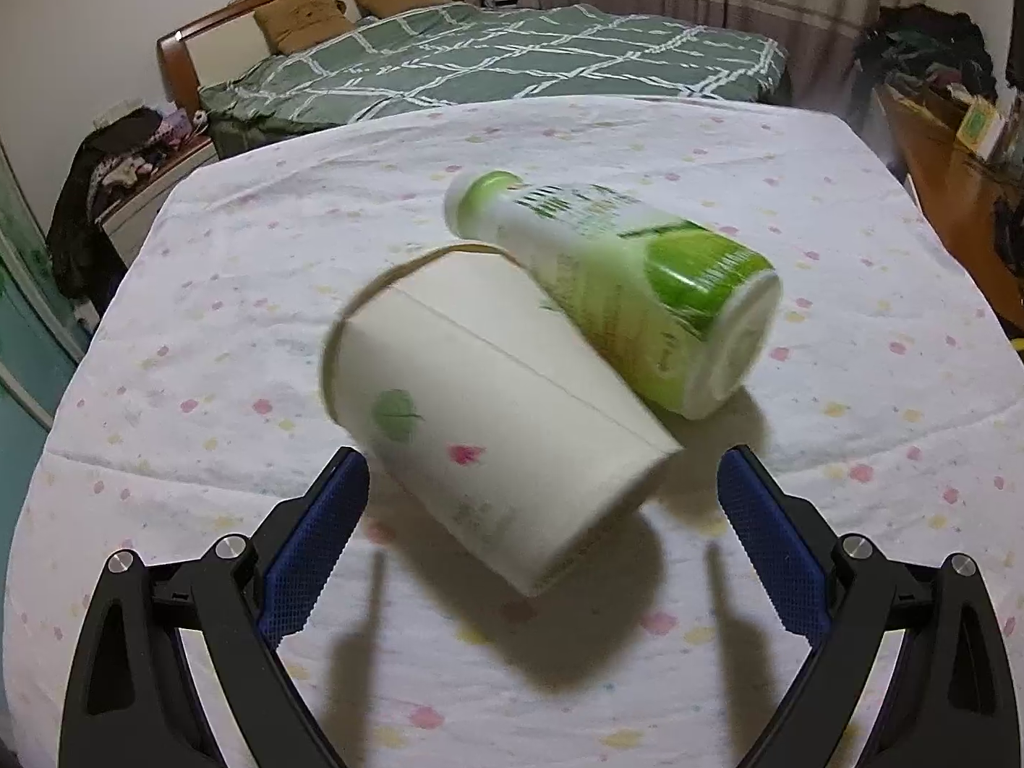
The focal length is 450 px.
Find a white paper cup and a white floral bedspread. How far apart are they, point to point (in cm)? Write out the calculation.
White paper cup: at (484, 414), depth ≈ 9.5 cm
White floral bedspread: at (253, 262), depth ≈ 23.2 cm
Offset in the image plane ≈ 17.4 cm
Depth offset = 23.2 - 9.5 = 13.7 cm
Total distance = sqrt(offset in the image plane^2 + depth offset^2) = sqrt(17.4^2 + 13.7^2) = 22.1 cm
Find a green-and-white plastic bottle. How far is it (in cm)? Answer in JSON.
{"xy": [615, 284], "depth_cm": 12.4}
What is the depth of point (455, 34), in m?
1.626
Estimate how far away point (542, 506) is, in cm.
8.6
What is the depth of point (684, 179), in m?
0.259
